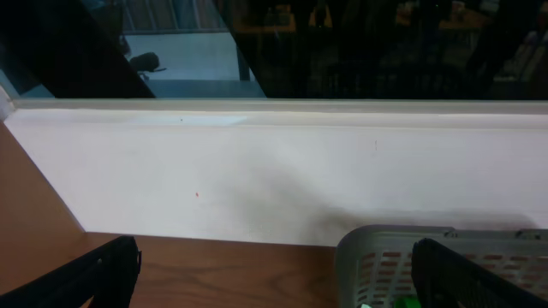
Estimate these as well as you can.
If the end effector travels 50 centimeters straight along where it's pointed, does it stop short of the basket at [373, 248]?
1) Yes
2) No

2

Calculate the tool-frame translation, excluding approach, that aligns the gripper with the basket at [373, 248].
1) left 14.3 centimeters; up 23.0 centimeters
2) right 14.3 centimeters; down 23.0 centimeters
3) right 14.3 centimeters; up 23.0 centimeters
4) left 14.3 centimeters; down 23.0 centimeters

2

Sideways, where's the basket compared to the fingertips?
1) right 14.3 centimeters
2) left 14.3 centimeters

1

